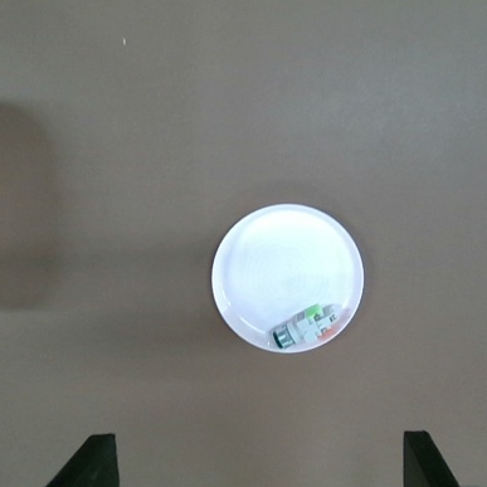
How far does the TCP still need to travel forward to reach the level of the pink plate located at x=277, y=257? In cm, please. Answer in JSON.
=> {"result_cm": 44}
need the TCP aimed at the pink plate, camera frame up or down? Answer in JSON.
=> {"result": "up"}
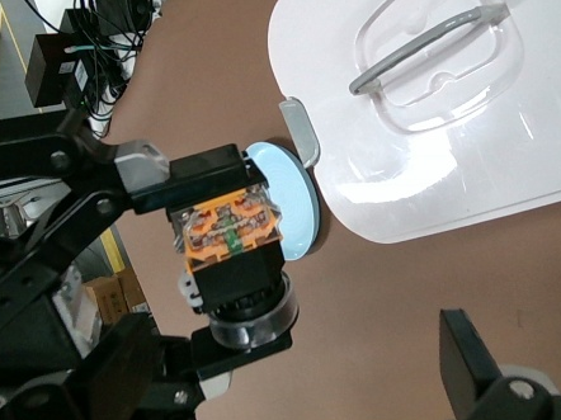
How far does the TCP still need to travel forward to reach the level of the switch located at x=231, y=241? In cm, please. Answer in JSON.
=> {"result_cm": 3}
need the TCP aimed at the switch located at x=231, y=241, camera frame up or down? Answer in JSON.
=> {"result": "up"}
